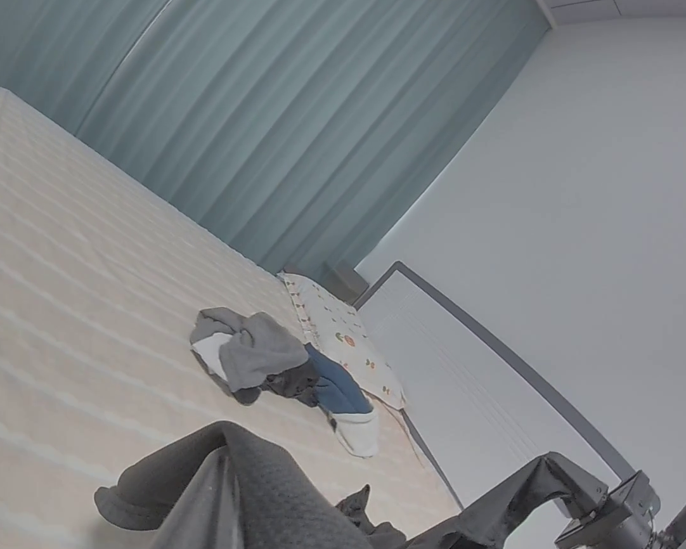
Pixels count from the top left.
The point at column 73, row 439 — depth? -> The depth is 0.24m.
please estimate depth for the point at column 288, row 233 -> Depth: 1.82m.
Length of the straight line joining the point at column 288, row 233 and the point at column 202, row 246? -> Somewhere around 0.77m.
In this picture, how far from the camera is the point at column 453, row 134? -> 1.94m.
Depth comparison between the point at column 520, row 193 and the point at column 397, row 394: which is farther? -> The point at column 520, row 193, I'd say.
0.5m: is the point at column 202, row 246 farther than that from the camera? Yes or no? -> yes
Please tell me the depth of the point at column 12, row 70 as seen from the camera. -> 0.90m.
